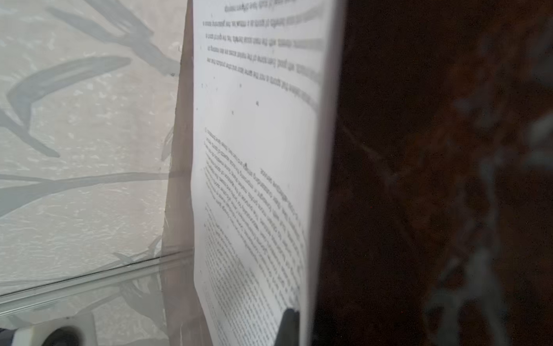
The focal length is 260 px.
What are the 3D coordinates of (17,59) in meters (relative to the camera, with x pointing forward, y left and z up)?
(0.247, 0.224, 0.093)

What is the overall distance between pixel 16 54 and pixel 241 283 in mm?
268

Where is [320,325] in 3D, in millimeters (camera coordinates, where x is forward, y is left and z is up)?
(92, -16, -50)

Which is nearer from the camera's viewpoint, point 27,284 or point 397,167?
point 397,167

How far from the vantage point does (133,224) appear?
557 mm

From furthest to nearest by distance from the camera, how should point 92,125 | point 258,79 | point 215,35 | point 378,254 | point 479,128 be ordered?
point 92,125 → point 215,35 → point 258,79 → point 378,254 → point 479,128

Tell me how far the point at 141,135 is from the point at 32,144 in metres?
0.109

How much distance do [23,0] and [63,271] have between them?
59.1 cm

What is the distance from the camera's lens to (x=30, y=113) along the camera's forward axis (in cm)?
29.3

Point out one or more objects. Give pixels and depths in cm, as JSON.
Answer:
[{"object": "paper", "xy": [255, 115], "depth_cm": 12.1}]

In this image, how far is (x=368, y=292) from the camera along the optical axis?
0.071 metres

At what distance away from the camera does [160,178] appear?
455mm

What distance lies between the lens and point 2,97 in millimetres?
271

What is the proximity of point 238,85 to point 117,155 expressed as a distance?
316 millimetres

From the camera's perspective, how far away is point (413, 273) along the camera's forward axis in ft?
0.193

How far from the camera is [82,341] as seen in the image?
0.171 metres

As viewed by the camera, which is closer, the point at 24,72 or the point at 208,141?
the point at 208,141

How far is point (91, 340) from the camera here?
0.174 meters
